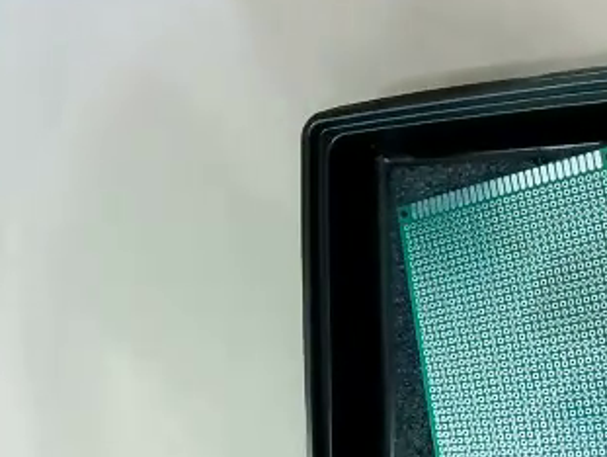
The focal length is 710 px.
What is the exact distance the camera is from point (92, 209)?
383 mm

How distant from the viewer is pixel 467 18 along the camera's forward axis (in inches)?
9.22

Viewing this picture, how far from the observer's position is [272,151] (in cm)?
29.3

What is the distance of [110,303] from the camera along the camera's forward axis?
14.50 inches

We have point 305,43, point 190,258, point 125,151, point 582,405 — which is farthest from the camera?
point 125,151

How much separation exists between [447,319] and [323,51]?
12.0 cm

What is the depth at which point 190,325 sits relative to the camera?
1.059 feet

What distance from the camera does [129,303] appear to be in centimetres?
35.7

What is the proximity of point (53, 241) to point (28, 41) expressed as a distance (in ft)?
0.485

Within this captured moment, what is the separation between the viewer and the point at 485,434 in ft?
0.705

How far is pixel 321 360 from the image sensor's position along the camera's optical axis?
237 millimetres

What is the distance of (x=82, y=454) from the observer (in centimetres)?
39.0

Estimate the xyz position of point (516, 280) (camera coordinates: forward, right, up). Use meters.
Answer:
(0.211, 0.066, -0.016)

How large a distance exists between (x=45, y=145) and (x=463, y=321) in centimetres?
30.7

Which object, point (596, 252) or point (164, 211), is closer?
point (596, 252)

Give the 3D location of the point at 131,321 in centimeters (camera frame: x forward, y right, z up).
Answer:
(35.5, -9.0, -4.6)

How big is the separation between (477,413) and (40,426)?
0.317m

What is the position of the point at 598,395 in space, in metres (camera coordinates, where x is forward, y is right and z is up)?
(0.191, 0.087, -0.049)

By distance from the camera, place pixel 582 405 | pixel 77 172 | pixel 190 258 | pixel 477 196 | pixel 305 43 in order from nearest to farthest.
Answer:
pixel 582 405 → pixel 477 196 → pixel 305 43 → pixel 190 258 → pixel 77 172

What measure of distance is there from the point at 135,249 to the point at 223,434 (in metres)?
0.106

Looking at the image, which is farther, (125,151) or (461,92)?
(125,151)

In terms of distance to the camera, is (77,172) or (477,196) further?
(77,172)

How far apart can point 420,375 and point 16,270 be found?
0.316 metres
